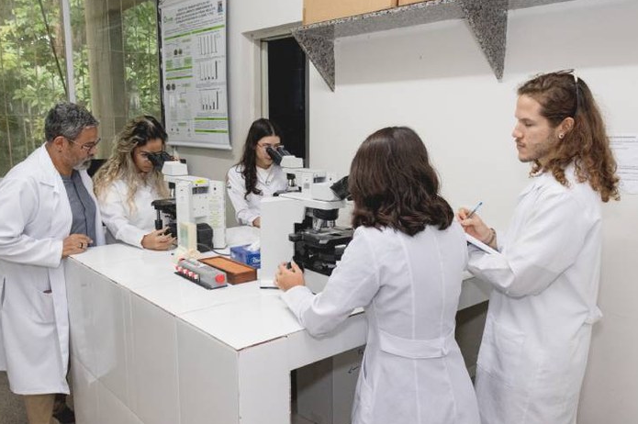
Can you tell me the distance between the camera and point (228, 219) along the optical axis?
373cm

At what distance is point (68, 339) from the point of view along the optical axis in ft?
6.83

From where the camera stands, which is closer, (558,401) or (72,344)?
(558,401)

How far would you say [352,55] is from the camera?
105 inches

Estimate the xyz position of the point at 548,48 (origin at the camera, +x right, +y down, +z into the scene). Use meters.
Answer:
(0.83, -0.59, 1.92)

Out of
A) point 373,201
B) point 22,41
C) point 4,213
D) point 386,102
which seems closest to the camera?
point 373,201

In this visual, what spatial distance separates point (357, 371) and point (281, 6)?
2.11 m

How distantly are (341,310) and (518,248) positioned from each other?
52 cm

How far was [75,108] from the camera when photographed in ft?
6.73

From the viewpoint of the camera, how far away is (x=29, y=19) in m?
3.52

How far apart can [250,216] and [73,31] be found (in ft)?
6.62

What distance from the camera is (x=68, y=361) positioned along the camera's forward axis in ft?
6.90

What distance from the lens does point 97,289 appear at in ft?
6.12

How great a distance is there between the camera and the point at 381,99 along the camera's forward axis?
2.54 meters

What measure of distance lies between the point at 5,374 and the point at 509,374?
292 cm

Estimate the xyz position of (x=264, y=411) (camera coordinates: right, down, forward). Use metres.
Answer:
(-0.13, 0.48, 1.27)

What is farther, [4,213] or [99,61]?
[99,61]

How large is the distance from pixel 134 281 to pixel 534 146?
1319 millimetres

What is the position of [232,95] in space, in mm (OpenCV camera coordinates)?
(-579, -779, 3534)

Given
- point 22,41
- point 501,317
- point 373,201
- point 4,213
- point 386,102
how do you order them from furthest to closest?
1. point 22,41
2. point 386,102
3. point 4,213
4. point 501,317
5. point 373,201

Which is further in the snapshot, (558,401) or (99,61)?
(99,61)

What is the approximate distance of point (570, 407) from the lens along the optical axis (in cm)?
149

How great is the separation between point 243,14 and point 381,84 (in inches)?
51.2
